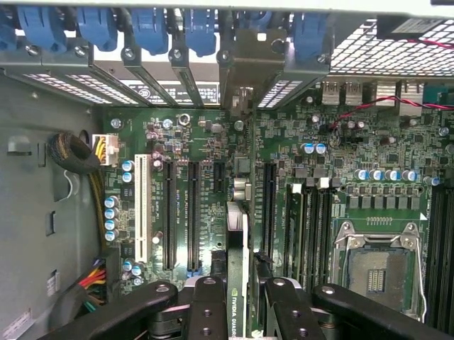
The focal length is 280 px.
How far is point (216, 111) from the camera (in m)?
0.227
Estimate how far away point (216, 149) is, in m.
0.229
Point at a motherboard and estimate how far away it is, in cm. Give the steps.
Pixel: (327, 198)
Edge pixels: (106, 223), (430, 215)
Size in the image = sqrt((430 - 106)**2 + (223 - 215)**2) = 324 px
Actual size ~ 27.1 cm
Distance from the camera = focal length * actual size / size in the image = 280 * 27.1 / 324 = 23.4 cm
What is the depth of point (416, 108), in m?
0.200
